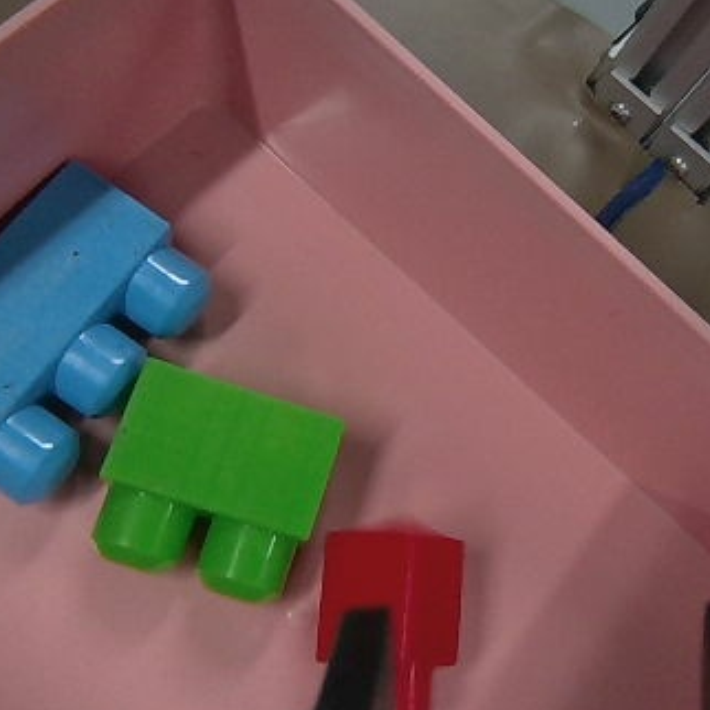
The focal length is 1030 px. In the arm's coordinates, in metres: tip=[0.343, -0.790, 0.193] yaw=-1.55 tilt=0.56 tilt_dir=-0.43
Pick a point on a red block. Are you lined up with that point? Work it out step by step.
Red block: at (402, 569)
Spot straight below the gripper: (364, 691)
Error right in the picture ≈ 0.005 m
Error up in the picture ≈ 0.033 m
Picture right, in the arm's axes = (cos(yaw), sin(yaw)) = (cos(-1.55), sin(-1.55)) = (0.021, -1.000)
Picture up, in the arm's axes = (-sin(yaw), cos(yaw)) = (1.000, 0.021)
Move = error right · picture right + error up · picture up = 0.005 · (0.021, -1.000) + 0.033 · (1.000, 0.021) = (0.033, -0.004) m
New position = tip + move = (0.343, -0.790) + (0.033, -0.004) = (0.376, -0.794) m
Distance to move = √(0.033² + (-0.004)²) = 0.033 m
Lined up (within 0.02 m)? 0.033 ≥ 0.02, so no
